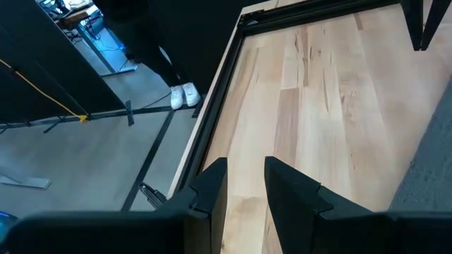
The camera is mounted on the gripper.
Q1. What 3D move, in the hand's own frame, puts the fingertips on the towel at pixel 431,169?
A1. Roughly 19.2 cm right, 5.9 cm down and 10.2 cm forward.

